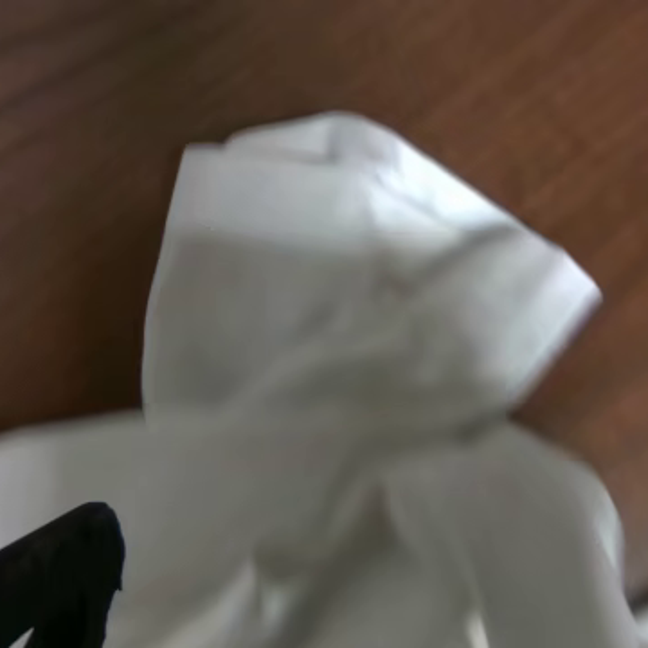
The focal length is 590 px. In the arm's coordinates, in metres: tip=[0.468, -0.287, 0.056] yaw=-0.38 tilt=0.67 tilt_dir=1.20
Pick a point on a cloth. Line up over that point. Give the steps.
Cloth: at (351, 515)
Going straight down, the gripper lands at: (391, 502)
Gap right in the picture ≈ -0.010 m
Gap up in the picture ≈ -0.004 m
Picture right, in the arm's axes = (cos(yaw), sin(yaw)) = (cos(-0.38), sin(-0.38)) = (0.929, -0.371)
Picture up, in the arm's axes = (-sin(yaw), cos(yaw)) = (0.371, 0.929)
Move = gap right * picture right + gap up * picture up = -0.010 * (0.929, -0.371) + (-0.004) * (0.371, 0.929) = (-0.011, 0.000) m
New position = tip + move = (0.468, -0.287) + (-0.011, 0.000) = (0.457, -0.287) m
Distance to move = sqrt((-0.011)^2 + 0.000^2) = 0.011 m
Lined up to begin with (within 0.02 m)? 0.011 < 0.02, so yes
